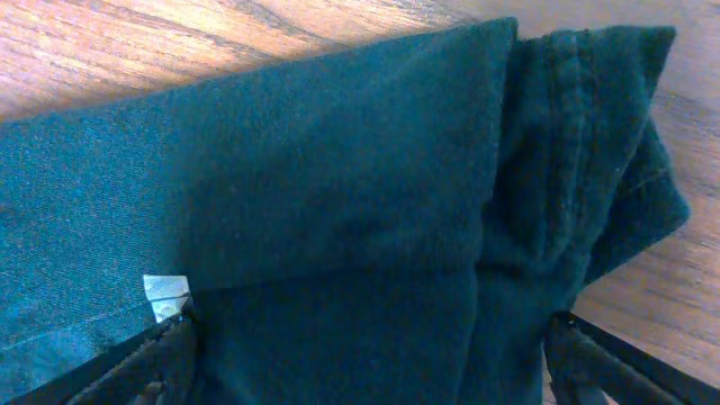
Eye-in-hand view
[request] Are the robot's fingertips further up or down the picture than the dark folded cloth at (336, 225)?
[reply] Down
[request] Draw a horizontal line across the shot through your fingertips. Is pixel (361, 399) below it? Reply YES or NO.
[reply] YES
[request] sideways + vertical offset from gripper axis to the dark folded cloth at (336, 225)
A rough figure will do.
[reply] Left by 1 cm / up by 2 cm
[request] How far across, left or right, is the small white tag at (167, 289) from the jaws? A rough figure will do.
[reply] Left by 6 cm
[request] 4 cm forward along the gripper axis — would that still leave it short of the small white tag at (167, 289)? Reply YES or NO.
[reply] NO
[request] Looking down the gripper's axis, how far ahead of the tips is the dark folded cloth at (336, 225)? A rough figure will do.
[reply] 2 cm
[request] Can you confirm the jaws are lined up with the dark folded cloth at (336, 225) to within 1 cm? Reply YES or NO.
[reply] NO
